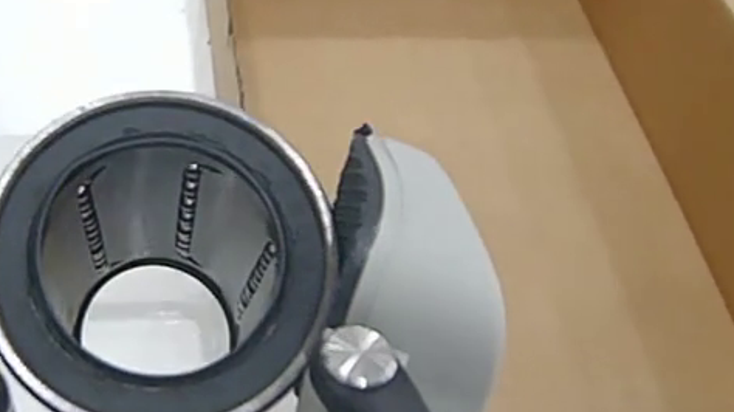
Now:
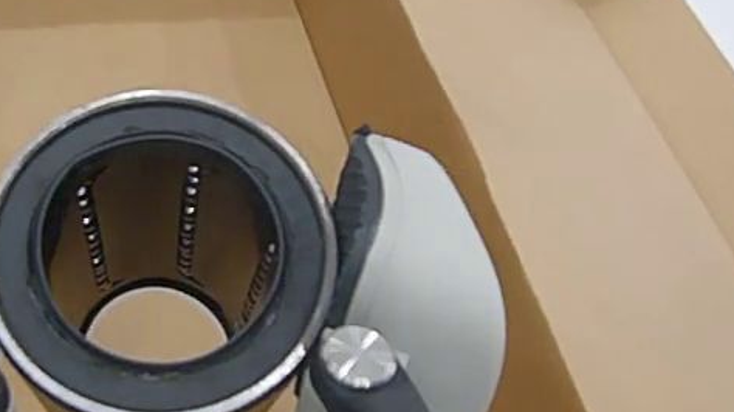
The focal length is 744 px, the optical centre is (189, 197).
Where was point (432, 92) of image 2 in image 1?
out of view
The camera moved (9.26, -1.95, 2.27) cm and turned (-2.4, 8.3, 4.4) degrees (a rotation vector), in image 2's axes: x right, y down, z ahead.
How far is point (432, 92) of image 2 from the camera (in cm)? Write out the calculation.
In image 1: out of view, so can't triangulate
Depth ≈ 28.1 cm
